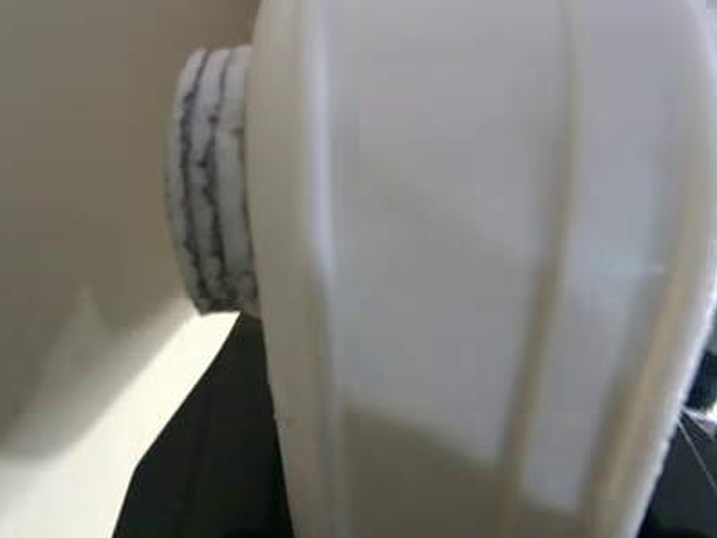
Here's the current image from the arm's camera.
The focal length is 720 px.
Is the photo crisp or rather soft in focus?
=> Rather soft and blurry
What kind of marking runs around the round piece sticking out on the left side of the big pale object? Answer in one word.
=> Stripes
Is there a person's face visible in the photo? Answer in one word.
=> No
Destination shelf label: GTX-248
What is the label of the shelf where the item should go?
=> GTX-248
quick q: the point at (486,289) under 9 cm from the cam?
=> Yes.
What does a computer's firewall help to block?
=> Unwanted network traffic
